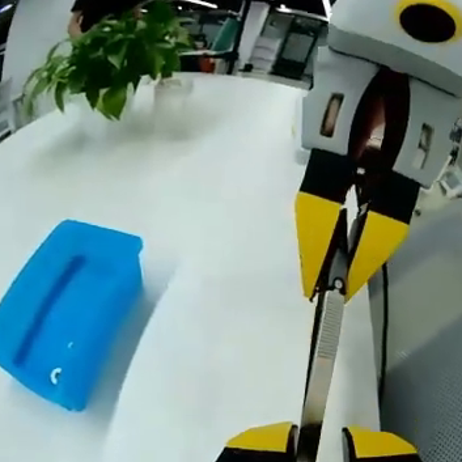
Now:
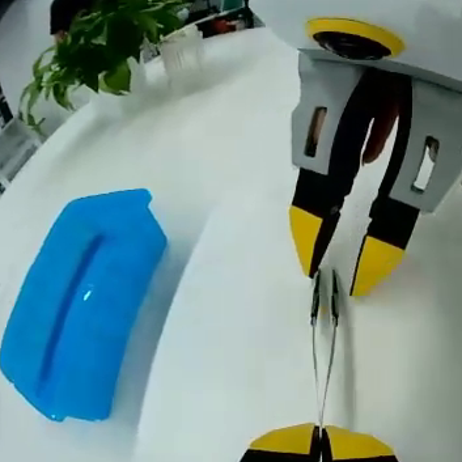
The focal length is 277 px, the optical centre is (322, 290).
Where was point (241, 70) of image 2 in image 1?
[216, 126]
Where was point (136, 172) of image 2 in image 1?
[116, 206]
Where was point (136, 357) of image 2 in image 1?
[112, 369]
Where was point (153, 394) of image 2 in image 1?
[125, 399]
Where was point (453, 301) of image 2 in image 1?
[347, 360]
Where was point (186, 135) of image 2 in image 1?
[162, 185]
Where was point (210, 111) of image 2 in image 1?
[184, 166]
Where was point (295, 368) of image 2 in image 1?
[234, 392]
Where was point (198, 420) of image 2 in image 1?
[161, 422]
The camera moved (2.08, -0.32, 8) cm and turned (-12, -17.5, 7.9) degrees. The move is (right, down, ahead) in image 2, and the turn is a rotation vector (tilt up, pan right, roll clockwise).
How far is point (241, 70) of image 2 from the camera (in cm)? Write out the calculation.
In image 1: (216, 126)
Lens distortion: too large to triangulate
Depth ≈ 43.6 cm
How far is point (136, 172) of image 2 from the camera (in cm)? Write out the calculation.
In image 1: (116, 206)
Lens distortion: too large to triangulate
Depth ≈ 26.1 cm
